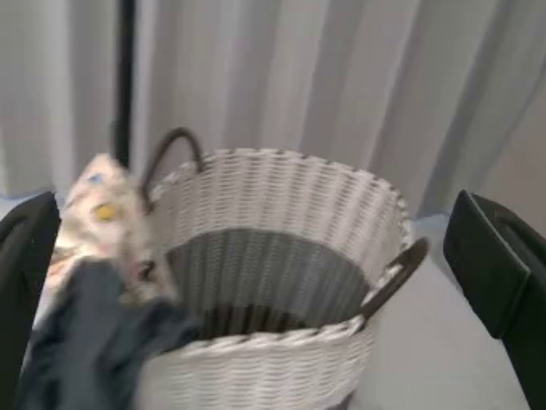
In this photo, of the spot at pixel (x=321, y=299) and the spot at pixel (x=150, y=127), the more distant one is the spot at pixel (x=150, y=127).
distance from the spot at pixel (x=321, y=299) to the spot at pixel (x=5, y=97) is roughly 906 mm
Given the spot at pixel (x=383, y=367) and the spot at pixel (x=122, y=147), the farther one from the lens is the spot at pixel (x=383, y=367).
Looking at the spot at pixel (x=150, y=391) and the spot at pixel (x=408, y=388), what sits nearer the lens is the spot at pixel (x=150, y=391).
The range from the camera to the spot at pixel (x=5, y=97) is 1216 mm.
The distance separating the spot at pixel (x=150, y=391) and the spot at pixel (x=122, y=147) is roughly 363 mm.
